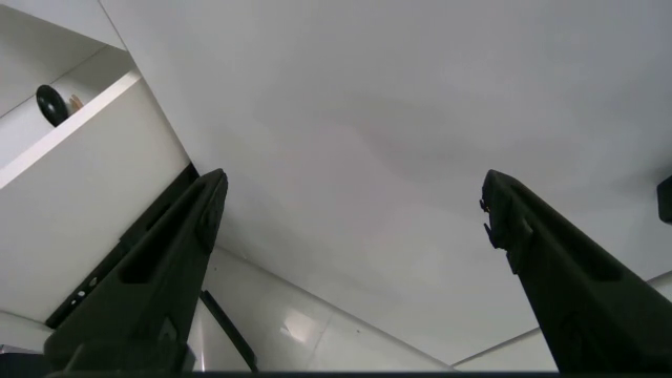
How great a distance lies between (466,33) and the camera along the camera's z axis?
0.142m

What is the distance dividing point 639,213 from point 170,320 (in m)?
0.206

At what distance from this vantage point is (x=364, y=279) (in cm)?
39.5

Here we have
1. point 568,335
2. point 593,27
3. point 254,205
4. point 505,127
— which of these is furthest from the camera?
point 254,205

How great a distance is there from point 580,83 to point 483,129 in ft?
0.147

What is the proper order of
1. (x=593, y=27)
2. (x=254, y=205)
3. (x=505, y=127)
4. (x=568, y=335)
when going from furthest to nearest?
1. (x=254, y=205)
2. (x=505, y=127)
3. (x=593, y=27)
4. (x=568, y=335)

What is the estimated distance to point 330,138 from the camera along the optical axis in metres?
0.235

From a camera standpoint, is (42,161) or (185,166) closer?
(42,161)

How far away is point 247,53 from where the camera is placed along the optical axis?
0.689 ft

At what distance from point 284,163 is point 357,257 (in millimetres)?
135

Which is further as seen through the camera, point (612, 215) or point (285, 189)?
point (285, 189)

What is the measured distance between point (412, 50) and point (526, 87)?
0.172 feet

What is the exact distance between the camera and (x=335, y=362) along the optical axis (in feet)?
1.670

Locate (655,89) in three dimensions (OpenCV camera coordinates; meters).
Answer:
(0.119, -0.037, 0.126)

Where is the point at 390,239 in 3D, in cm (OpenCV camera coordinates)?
(4.9, 4.5, 30.0)

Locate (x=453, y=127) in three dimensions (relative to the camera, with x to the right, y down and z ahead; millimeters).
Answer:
(62, -32, 180)

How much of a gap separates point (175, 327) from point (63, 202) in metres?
0.302

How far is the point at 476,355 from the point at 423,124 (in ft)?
1.111

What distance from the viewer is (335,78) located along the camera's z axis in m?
0.193

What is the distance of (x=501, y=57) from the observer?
143mm

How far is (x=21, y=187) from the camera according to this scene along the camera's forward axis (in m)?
0.266

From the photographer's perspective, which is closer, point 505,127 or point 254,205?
point 505,127

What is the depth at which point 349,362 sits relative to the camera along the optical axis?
1.666ft
